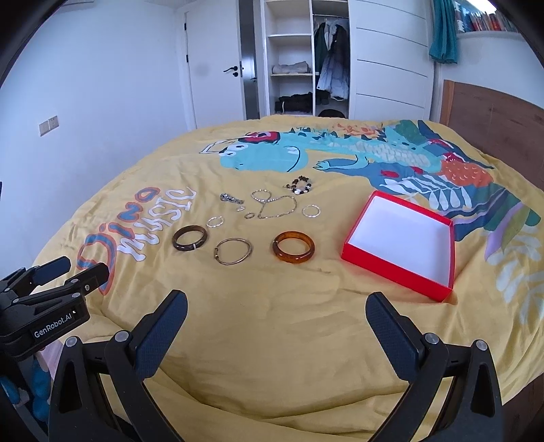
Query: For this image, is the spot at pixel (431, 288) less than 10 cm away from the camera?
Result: No
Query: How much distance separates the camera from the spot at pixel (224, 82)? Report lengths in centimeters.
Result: 165.8 cm
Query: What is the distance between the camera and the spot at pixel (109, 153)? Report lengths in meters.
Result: 1.243 m
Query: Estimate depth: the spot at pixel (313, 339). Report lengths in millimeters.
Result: 241 mm
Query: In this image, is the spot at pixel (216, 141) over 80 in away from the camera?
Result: No
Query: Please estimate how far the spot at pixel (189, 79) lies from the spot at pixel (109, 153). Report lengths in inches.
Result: 52.6 in
